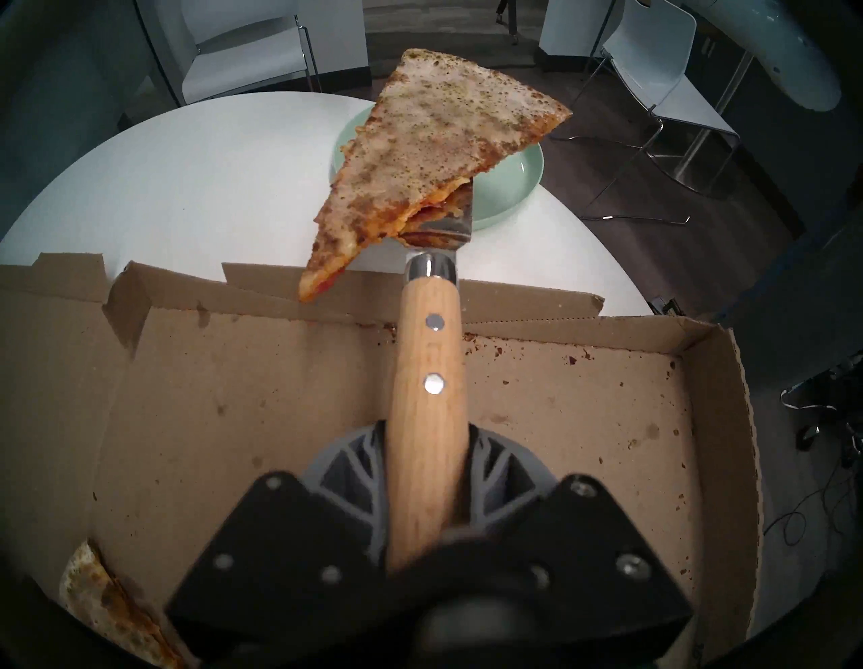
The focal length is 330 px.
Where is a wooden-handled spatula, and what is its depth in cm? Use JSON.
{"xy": [428, 374], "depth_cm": 11.0}
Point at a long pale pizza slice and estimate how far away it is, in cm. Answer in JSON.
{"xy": [419, 145], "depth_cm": 15.4}
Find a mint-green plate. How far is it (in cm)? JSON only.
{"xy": [514, 177], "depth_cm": 28.3}
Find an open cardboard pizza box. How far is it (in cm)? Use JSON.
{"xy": [584, 410], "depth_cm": 20.3}
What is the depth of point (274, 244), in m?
0.256
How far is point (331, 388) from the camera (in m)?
0.206
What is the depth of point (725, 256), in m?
1.244
